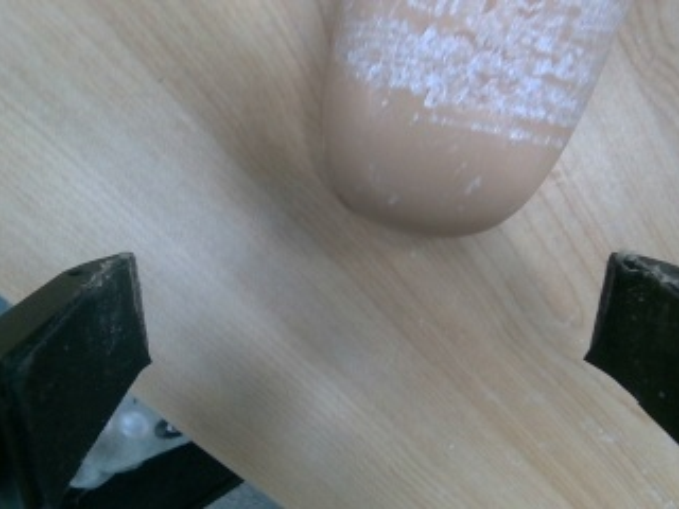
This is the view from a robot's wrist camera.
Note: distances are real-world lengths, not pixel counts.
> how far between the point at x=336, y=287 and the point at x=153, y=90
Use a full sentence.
Measured point to point, the point at x=336, y=287 and the point at x=153, y=90 are 3 inches apart.
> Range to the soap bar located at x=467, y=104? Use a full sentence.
Looking through the camera, the soap bar located at x=467, y=104 is about 4 inches away.
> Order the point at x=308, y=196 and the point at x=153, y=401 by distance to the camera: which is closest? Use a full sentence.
Of the point at x=308, y=196 and the point at x=153, y=401, nearest the camera position is the point at x=308, y=196.
